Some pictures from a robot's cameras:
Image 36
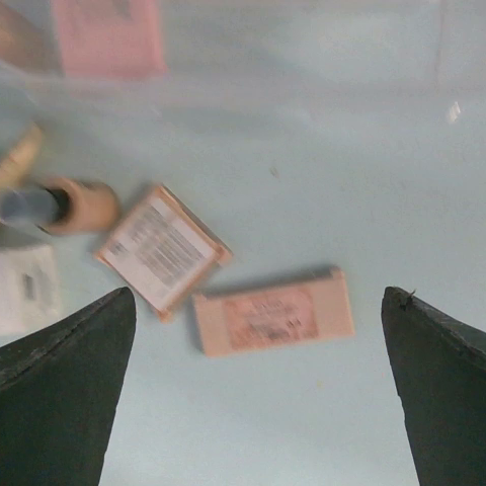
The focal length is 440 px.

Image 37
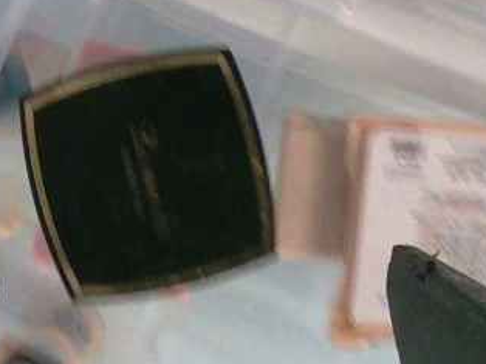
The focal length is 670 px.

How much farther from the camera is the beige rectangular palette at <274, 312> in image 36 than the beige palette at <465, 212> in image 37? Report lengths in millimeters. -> 103 millimeters
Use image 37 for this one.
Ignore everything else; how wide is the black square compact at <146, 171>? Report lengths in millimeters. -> 66 millimeters
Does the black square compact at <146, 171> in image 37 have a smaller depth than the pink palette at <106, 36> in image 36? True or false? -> True
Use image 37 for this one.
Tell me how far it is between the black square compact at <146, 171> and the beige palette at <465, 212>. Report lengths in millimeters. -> 94 millimeters
